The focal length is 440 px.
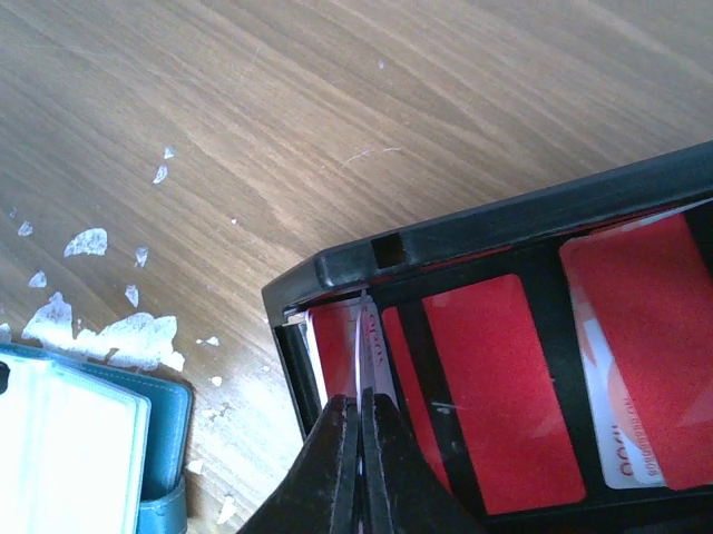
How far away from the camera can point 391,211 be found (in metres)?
0.175

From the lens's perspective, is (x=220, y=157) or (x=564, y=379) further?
(x=220, y=157)

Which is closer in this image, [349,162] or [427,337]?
[427,337]

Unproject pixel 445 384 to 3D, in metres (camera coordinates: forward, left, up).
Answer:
(0.157, -0.031, -0.042)

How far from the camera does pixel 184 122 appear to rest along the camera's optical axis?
19.7cm

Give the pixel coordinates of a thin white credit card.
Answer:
[361,333]

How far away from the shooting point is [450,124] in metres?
0.169

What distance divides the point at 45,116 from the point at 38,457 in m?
0.168

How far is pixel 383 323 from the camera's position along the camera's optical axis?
163 millimetres

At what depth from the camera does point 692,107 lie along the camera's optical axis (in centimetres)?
15.0

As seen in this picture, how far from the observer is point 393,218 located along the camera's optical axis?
17.5 cm

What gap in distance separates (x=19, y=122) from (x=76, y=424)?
0.506ft

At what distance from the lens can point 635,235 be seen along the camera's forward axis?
5.52 inches

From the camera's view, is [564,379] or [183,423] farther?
[183,423]

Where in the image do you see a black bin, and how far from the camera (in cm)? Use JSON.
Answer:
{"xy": [501, 229], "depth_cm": 8.5}

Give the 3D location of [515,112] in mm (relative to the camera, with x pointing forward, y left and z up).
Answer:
(164, -59, 59)

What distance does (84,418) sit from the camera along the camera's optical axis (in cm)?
19.5

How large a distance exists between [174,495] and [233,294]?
0.300ft

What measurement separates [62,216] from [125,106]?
6.3 centimetres
